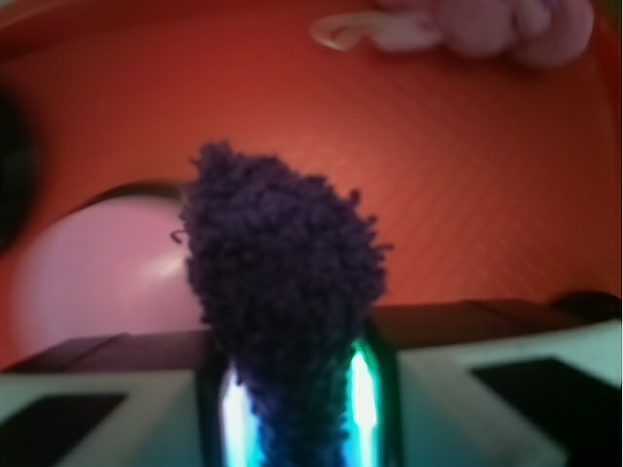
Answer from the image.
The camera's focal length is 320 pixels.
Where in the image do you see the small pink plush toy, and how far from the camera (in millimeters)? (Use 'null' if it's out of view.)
column 476, row 23, 108 mm
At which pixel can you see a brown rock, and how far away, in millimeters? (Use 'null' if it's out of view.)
null
